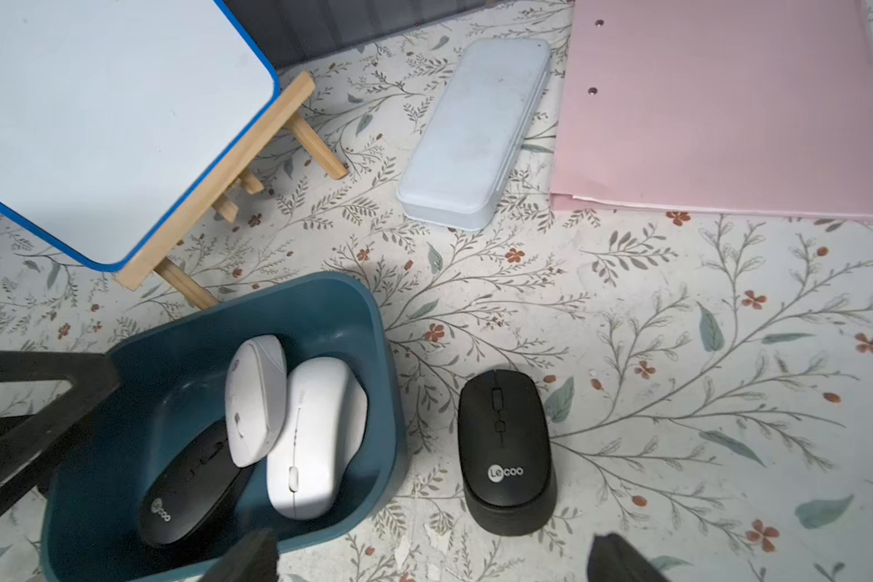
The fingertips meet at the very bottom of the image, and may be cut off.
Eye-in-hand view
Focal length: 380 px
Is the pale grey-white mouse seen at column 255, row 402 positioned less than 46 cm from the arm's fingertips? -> Yes.
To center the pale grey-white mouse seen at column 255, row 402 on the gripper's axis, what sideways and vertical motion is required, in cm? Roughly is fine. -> Left: 13 cm, down: 7 cm.
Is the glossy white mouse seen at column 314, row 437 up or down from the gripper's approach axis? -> Down.
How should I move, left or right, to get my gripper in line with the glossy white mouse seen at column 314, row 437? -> Left.
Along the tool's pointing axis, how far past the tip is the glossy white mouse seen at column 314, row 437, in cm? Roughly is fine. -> 15 cm.
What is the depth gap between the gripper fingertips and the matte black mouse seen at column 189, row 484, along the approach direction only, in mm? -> 140 mm.
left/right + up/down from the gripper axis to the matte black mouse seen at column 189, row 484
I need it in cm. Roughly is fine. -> Left: 18 cm, down: 13 cm.
